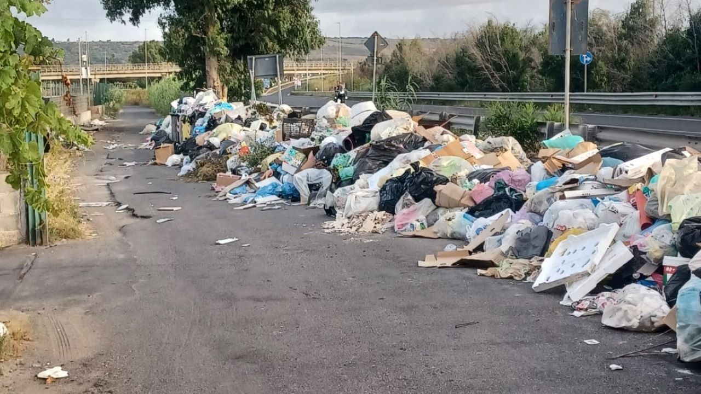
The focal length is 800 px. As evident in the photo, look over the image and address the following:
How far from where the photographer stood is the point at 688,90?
97.5ft

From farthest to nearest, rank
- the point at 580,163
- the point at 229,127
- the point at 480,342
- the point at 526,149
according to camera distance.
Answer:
the point at 229,127, the point at 526,149, the point at 580,163, the point at 480,342

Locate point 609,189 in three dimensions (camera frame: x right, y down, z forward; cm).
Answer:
(278, -9, 858)

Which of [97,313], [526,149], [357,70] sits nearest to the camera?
[97,313]

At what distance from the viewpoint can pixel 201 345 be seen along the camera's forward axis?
5773 millimetres

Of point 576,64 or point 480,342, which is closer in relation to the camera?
point 480,342

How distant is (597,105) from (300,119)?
16490mm

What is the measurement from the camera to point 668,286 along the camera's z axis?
5926mm

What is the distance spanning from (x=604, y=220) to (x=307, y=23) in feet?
95.3

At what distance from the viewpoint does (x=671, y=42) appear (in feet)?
104

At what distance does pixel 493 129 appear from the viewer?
16.3m

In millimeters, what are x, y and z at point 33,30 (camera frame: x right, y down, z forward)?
(-2094, -1102, 5281)

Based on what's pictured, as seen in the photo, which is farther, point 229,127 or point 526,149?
point 229,127

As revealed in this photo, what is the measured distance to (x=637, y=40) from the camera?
114ft

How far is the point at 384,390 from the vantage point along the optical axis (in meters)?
4.76

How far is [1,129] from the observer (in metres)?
5.05

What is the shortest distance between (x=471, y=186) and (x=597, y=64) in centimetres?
2742

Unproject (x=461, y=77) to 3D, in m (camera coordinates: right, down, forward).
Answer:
(6.16, -6.62, 44.19)

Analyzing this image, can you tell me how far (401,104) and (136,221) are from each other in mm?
10733

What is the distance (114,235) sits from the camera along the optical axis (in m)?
10.6

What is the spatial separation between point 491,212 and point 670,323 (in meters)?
4.03

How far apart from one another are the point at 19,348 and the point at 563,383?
3.81 metres

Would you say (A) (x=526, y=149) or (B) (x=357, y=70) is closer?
(A) (x=526, y=149)
